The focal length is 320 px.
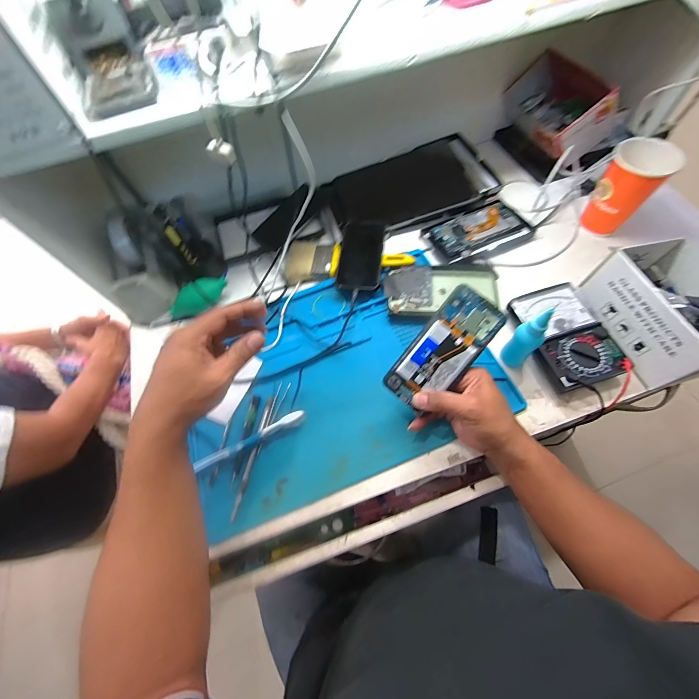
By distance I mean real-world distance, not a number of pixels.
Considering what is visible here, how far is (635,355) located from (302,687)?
2.072 ft

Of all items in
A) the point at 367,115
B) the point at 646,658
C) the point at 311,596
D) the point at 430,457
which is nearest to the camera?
the point at 646,658

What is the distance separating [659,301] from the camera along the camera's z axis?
1.271ft

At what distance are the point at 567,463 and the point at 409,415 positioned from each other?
969mm

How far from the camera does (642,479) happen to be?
1.188 meters

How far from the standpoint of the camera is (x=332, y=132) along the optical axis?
0.649 metres

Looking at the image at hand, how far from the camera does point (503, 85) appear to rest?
2.101 ft

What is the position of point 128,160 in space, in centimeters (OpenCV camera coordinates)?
(-35.7, -30.5, 50.9)

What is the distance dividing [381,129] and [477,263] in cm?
38.6

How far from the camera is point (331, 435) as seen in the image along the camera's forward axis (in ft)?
1.444

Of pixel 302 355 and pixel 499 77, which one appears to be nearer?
pixel 302 355

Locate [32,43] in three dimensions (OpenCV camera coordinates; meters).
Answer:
(-0.289, -0.279, 0.288)

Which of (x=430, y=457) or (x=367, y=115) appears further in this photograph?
(x=367, y=115)

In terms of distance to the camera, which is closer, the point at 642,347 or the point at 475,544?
the point at 642,347

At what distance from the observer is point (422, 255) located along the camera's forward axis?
1.856ft

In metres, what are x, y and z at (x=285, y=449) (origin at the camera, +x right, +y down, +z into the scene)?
(-0.087, 0.136, 0.429)

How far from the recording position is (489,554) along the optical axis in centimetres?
50.2

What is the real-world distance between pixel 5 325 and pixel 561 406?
1.711 m

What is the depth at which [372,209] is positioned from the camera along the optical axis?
66.2 centimetres

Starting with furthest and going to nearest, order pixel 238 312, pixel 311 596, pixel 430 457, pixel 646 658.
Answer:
pixel 311 596
pixel 430 457
pixel 238 312
pixel 646 658

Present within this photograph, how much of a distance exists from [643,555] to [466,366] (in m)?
0.256

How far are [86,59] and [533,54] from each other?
0.757 metres

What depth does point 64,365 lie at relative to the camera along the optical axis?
2.119 ft
